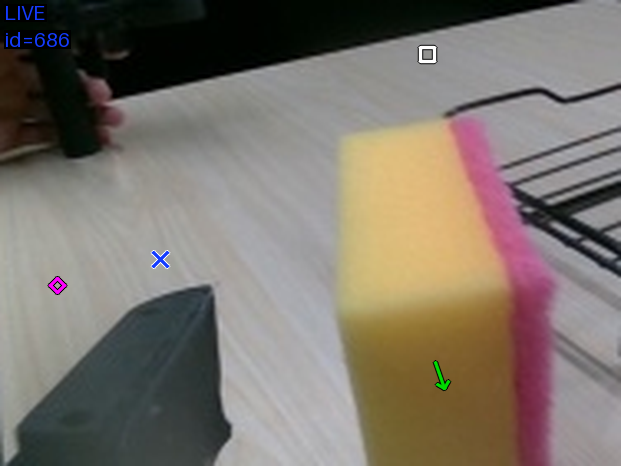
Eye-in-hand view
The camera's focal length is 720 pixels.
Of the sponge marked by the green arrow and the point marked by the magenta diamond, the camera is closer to the sponge marked by the green arrow.
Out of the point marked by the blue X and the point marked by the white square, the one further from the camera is the point marked by the white square.
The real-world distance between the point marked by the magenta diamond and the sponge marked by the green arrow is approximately twenty-seven centimetres.
